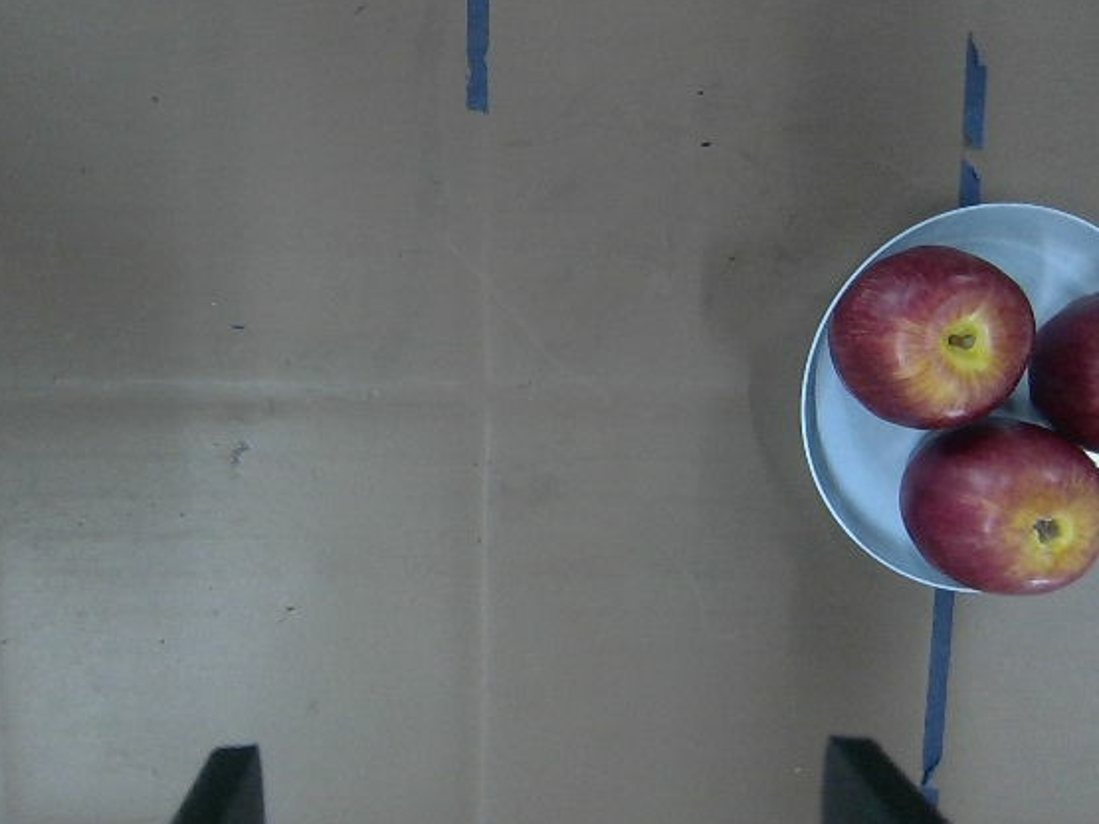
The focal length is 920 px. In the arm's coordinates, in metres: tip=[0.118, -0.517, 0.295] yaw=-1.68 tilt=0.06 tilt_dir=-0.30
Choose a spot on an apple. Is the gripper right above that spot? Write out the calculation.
Apple: at (933, 327)
Where the gripper would land: (493, 524)
Offset right in the picture ≈ 0.180 m
Offset up in the picture ≈ 0.087 m
Picture right, in the arm's axes = (cos(yaw), sin(yaw)) = (cos(-1.68), sin(-1.68)) = (-0.109, -0.994)
Picture up, in the arm's axes = (-sin(yaw), cos(yaw)) = (0.994, -0.109)
Move = offset right * picture right + offset up * picture up = 0.180 * (-0.109, -0.994) + 0.087 * (0.994, -0.109) = (0.067, -0.188) m
Goal = tip + move = (0.118, -0.517) + (0.067, -0.188) = (0.185, -0.705) m
Length of the move = sqrt(0.067^2 + (-0.188)^2) = 0.200 m
Lined up (within 0.02 m)? 0.200 >= 0.02, so no
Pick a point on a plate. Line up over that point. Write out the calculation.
Plate: at (1044, 248)
Where the gripper would land: (493, 524)
Offset right in the picture ≈ 0.263 m
Offset up in the picture ≈ 0.126 m
Picture right, in the arm's axes = (cos(yaw), sin(yaw)) = (cos(-1.68), sin(-1.68)) = (-0.109, -0.994)
Picture up, in the arm's axes = (-sin(yaw), cos(yaw)) = (0.994, -0.109)
Move = offset right * picture right + offset up * picture up = 0.263 * (-0.109, -0.994) + 0.126 * (0.994, -0.109) = (0.097, -0.275) m
Goal = tip + move = (0.118, -0.517) + (0.097, -0.275) = (0.215, -0.792) m
Length of the move = sqrt(0.097^2 + (-0.275)^2) = 0.292 m
Lined up already (within 0.02 m)? 0.292 >= 0.02, so no
